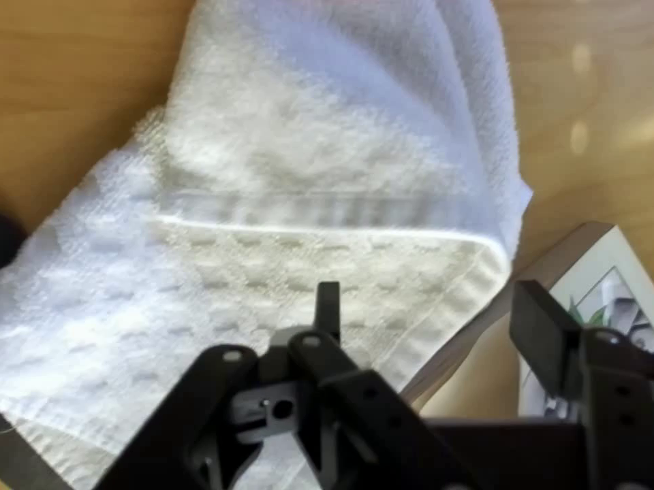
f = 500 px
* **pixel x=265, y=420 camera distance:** 0.116 meters
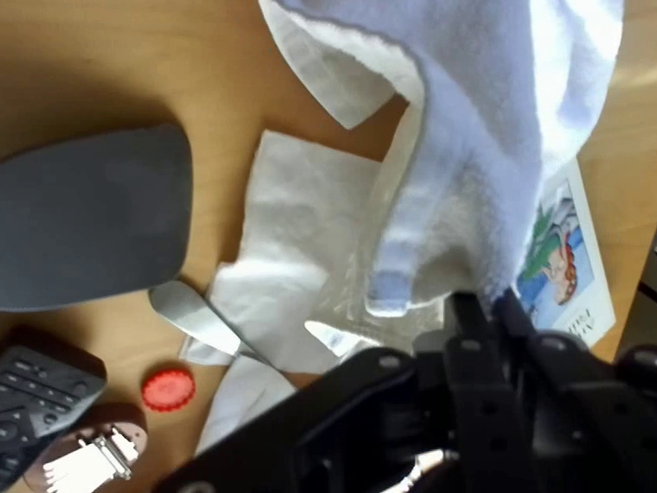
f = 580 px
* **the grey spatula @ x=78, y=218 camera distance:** 0.284 meters
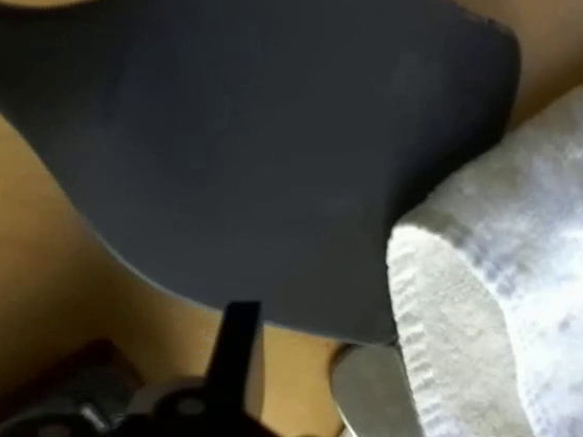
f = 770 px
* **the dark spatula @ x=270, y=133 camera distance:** 0.170 meters
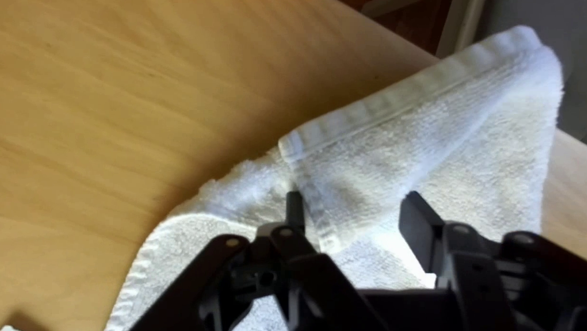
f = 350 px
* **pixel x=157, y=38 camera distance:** 0.151 meters
